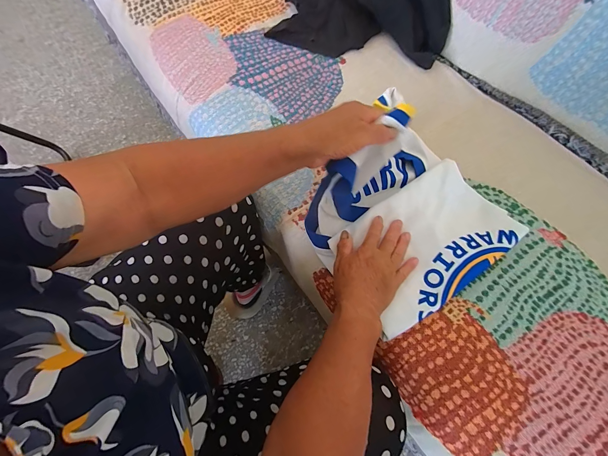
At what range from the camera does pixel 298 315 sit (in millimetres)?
820

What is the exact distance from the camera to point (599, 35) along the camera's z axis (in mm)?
507

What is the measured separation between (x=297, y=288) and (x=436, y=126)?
1.809 ft

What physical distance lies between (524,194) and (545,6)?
371 mm

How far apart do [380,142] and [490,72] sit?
1.670ft

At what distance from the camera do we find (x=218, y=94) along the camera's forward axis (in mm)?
589

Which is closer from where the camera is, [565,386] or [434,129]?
[565,386]

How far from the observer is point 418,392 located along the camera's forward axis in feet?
1.31

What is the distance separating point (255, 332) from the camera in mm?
808

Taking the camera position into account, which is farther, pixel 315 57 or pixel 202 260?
pixel 315 57

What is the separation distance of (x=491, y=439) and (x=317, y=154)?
0.41 metres

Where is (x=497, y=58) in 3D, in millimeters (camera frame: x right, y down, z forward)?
(421, -370, 623)

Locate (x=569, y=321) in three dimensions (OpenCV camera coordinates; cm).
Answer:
(37.6, 13.3, 40.6)

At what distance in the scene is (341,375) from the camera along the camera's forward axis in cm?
28.9

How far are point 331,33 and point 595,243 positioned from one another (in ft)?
2.16

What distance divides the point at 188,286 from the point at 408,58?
674mm

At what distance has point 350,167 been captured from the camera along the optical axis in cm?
35.0

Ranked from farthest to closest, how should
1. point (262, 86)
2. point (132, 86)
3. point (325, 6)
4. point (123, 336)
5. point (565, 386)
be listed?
point (132, 86), point (325, 6), point (262, 86), point (565, 386), point (123, 336)

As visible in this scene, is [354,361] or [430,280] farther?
[430,280]

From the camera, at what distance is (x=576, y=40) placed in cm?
53.2

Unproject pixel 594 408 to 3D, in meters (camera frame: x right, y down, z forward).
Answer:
(0.367, 0.228, 0.363)

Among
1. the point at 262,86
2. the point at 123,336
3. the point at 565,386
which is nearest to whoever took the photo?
the point at 123,336

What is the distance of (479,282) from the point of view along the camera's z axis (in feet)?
1.42
